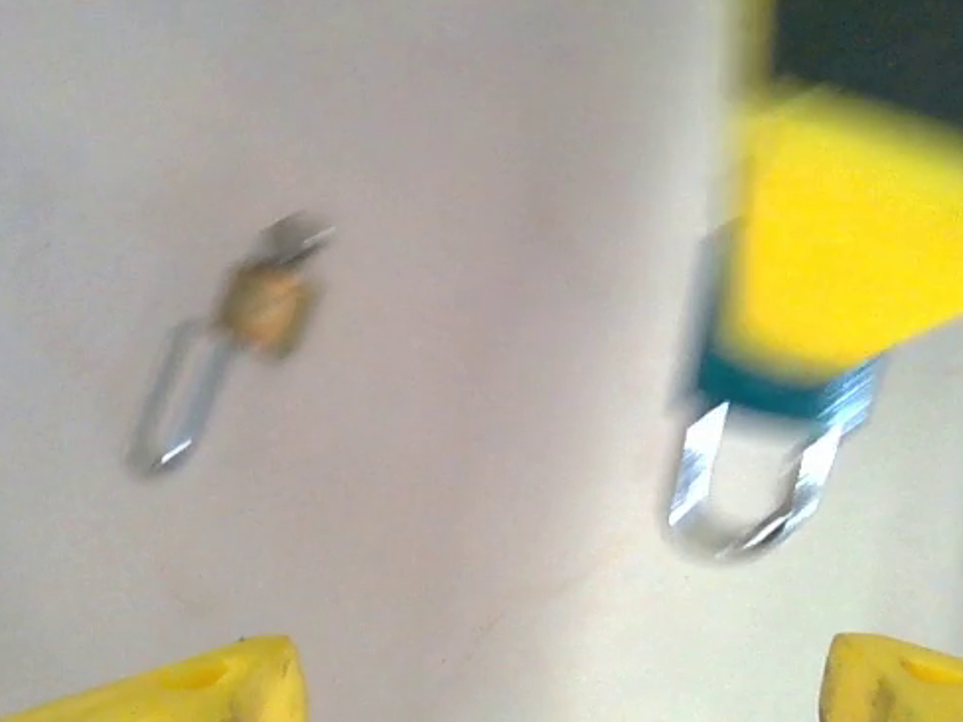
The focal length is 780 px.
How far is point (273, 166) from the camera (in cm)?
27.1
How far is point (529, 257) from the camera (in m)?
0.235
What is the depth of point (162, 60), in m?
0.297
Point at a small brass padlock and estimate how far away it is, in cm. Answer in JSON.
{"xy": [269, 296], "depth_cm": 24.7}
